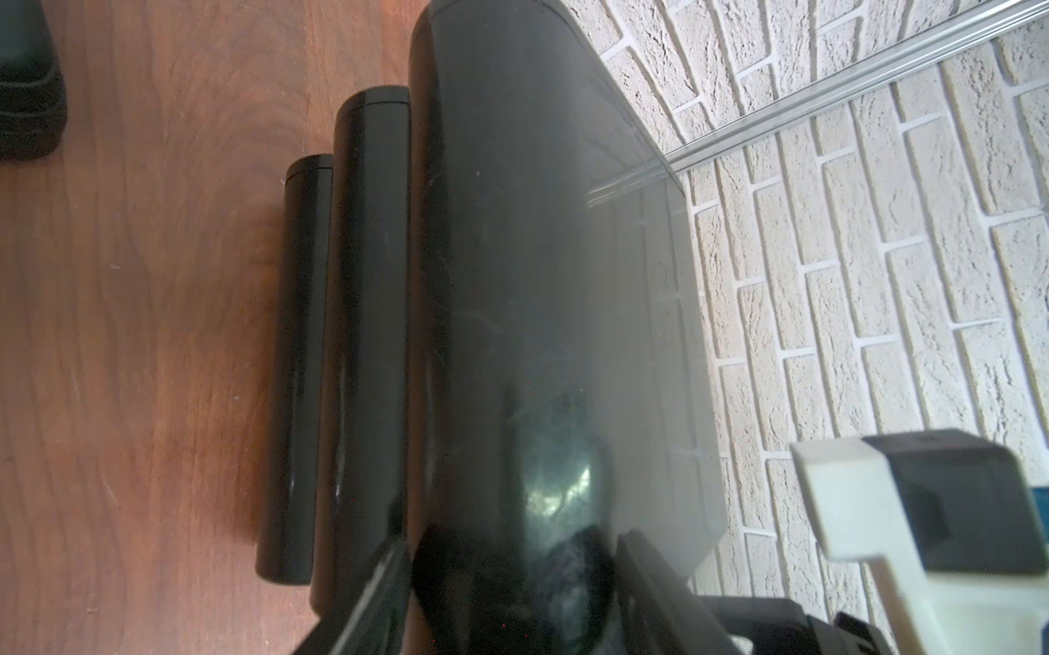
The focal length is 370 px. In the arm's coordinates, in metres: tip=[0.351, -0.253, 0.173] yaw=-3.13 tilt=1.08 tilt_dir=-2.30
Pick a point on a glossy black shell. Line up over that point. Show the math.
Glossy black shell: pixel (540, 284)
Going straight down, the gripper lands at: (318, 497)
Gap right in the picture ~ -0.010 m (as if seen from straight overhead; perspective puts the point's pixel right of the landing spot)
Gap up in the picture ~ 0.059 m
Picture right, in the arm's axes = (cos(yaw), sin(yaw)) = (cos(-3.13), sin(-3.13)) = (-1.000, -0.012)
Picture up, in the arm's axes = (-sin(yaw), cos(yaw)) = (0.012, -1.000)
Move = gap right * picture right + gap up * picture up = -0.010 * (-1.000, -0.012) + 0.059 * (0.012, -1.000) = (0.011, -0.059) m
Goal = tip + move = (0.351, -0.253) + (0.011, -0.059) = (0.362, -0.312) m
Length of the move = sqrt(0.011**2 + (-0.059)**2) = 0.060 m
Lined up before moving (within 0.02 m)? 0.060 >= 0.02, so no
